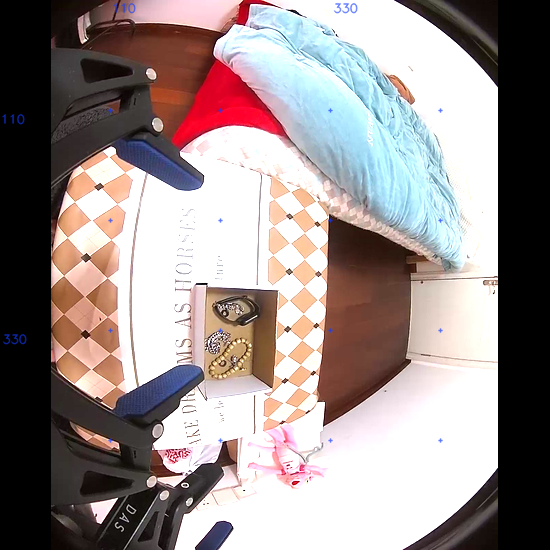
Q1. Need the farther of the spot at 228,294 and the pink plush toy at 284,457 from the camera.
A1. The pink plush toy at 284,457.

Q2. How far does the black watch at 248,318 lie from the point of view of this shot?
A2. About 351 mm.

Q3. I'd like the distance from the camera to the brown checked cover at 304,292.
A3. About 460 mm.

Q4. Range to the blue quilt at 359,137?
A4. About 358 mm.

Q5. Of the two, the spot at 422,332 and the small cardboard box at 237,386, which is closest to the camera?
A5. The small cardboard box at 237,386.

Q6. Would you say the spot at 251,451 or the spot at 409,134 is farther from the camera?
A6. The spot at 409,134.

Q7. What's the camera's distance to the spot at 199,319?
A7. About 301 mm.

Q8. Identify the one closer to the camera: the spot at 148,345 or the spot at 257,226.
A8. The spot at 148,345.

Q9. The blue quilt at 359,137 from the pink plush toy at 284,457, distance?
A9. About 1114 mm.

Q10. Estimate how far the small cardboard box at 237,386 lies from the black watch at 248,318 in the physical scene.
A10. About 122 mm.

